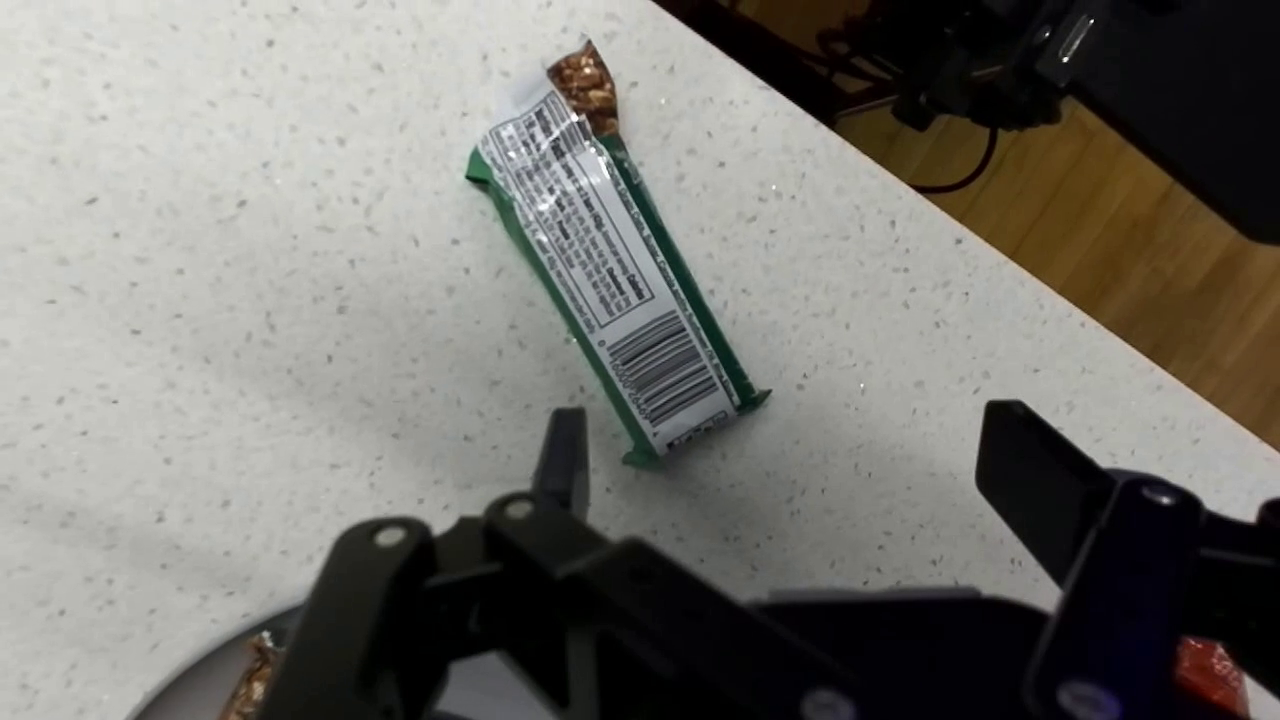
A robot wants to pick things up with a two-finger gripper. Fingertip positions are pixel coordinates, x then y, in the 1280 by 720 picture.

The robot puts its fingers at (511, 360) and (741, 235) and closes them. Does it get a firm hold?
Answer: Yes

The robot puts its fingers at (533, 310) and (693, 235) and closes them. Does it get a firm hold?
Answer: Yes

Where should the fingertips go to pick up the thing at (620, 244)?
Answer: [[527, 321], [703, 231]]

